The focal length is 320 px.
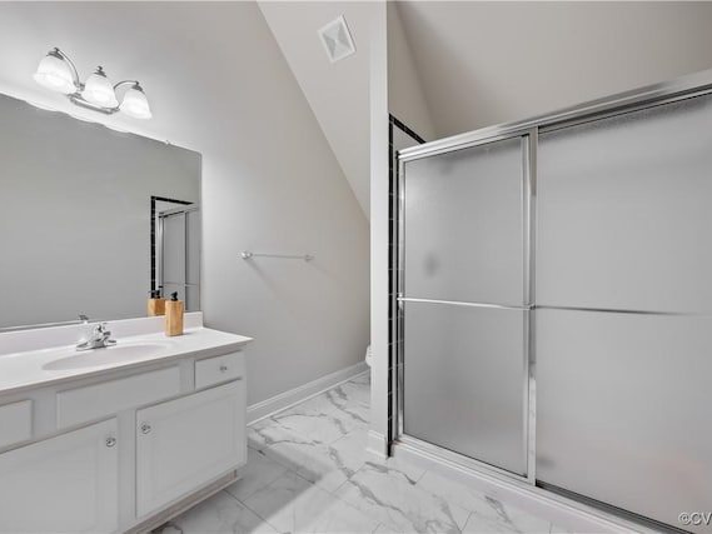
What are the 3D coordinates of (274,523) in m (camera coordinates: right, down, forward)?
(-0.36, 1.15, 1.44)

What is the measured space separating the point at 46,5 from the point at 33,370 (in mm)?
1577

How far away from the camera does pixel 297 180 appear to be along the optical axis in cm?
262

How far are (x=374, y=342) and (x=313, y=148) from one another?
5.68ft

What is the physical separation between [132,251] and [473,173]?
6.13 feet

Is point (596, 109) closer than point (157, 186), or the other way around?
point (596, 109)

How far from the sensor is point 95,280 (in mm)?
1605

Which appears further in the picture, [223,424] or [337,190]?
[337,190]

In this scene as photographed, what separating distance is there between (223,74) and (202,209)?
917 millimetres

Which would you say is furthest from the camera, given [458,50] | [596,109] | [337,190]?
[337,190]

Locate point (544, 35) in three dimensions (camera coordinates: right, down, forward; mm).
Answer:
(1061, -1298, 1804)

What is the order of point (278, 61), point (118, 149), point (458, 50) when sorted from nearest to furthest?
point (118, 149) < point (458, 50) < point (278, 61)

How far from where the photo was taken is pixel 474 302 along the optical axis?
1667 mm

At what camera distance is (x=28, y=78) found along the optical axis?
4.63 ft

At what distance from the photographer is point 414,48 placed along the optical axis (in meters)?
2.13

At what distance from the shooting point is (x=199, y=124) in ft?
6.59

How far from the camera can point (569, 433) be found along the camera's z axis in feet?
4.66

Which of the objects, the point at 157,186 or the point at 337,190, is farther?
the point at 337,190

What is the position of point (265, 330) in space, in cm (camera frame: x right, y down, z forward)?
(-68, 48, 242)

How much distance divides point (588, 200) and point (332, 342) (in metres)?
2.31

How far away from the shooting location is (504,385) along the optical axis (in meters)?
1.58

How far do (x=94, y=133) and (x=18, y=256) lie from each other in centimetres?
68

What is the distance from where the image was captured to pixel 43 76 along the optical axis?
141 cm
